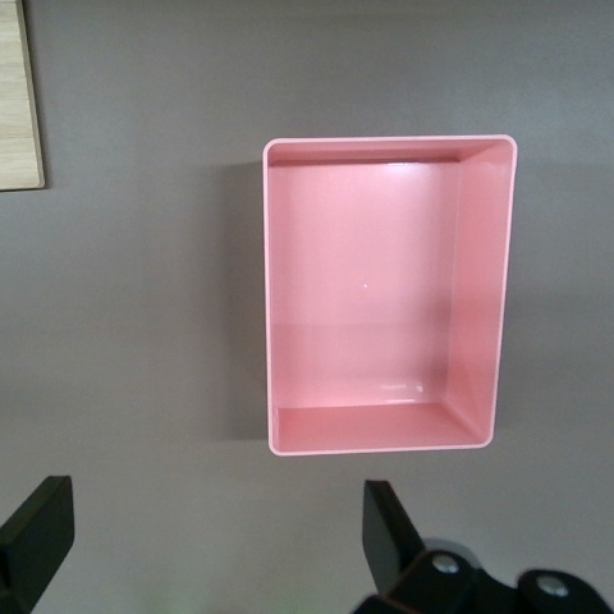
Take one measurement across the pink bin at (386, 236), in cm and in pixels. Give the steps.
True span ≈ 25.6 cm
Edges: (267, 297), (505, 293)
Span in the image = √((505 - 267)² + (297 - 293)²) = 238 px
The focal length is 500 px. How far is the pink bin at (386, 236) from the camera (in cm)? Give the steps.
Depth = focal length · true span / span in the image = 500 · 25.6 / 238 = 53.8 cm
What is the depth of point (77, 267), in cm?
57.6
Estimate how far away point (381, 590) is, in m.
0.123
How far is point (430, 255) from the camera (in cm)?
58.5
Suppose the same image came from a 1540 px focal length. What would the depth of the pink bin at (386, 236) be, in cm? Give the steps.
Depth = focal length · true span / span in the image = 1540 · 25.6 / 238 = 165.6 cm
